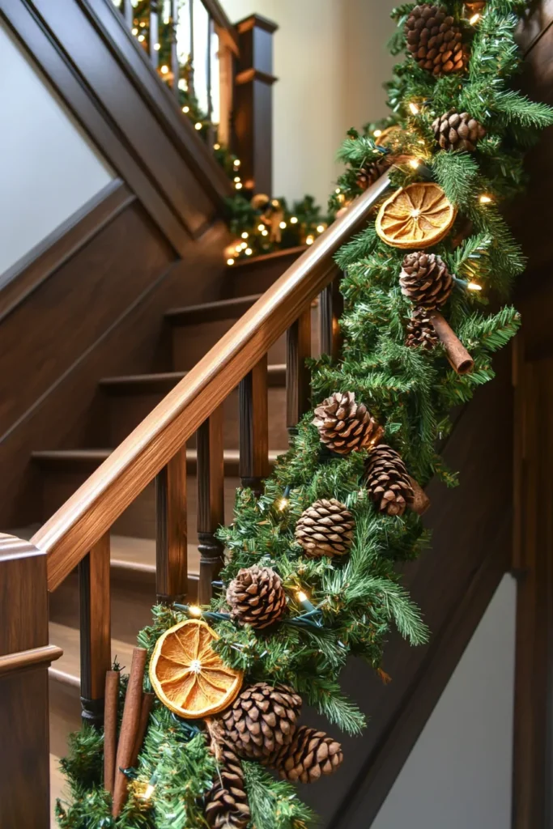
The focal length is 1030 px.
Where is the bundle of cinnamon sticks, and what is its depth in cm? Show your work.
Location: (129, 727)
Edge pixels: (113, 815), (135, 648)
Span in pixels = sqrt((135 - 113)**2 + (815 - 648)**2) = 168 px
Physical span ~ 12.7 cm
Depth = focal length * physical span / span in pixels = 1030 * 12.7 / 168 = 77.9 cm
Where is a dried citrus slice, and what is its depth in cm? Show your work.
Location: (193, 671)
Edge pixels: (171, 627), (212, 714)
Span in pixels = sqrt((212 - 171)**2 + (714 - 627)**2) = 96 px
Physical span ~ 7.3 cm
Depth = focal length * physical span / span in pixels = 1030 * 7.3 / 96 = 78.3 cm
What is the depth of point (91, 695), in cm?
79.0
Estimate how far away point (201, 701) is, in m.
0.771
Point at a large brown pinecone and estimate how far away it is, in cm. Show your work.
Location: (262, 720)
Edge pixels: (236, 753), (289, 687)
Span in pixels = sqrt((289 - 236)**2 + (753 - 687)**2) = 85 px
Physical span ~ 6.1 cm
Depth = focal length * physical span / span in pixels = 1030 * 6.1 / 85 = 73.9 cm
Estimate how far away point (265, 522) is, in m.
0.842
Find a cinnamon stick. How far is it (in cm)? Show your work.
Location: (129, 727)
Edge pixels: (115, 817), (140, 648)
Span in pixels = sqrt((140 - 115)**2 + (817 - 648)**2) = 171 px
Physical span ~ 12.8 cm
Depth = focal length * physical span / span in pixels = 1030 * 12.8 / 171 = 77.1 cm
